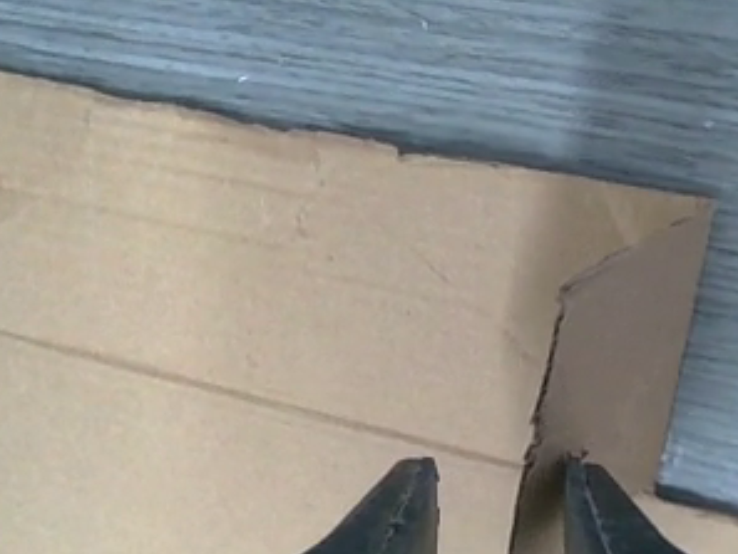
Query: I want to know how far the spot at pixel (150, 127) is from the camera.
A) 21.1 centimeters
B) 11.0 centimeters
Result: A
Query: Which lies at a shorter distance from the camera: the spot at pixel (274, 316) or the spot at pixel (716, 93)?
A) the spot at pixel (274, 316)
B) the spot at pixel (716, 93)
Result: B
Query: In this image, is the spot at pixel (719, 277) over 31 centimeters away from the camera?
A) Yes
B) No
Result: B
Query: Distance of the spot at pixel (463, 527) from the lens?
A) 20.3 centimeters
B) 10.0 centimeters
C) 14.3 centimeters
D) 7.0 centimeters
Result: A
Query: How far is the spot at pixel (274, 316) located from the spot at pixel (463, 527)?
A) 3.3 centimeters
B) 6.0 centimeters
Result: B
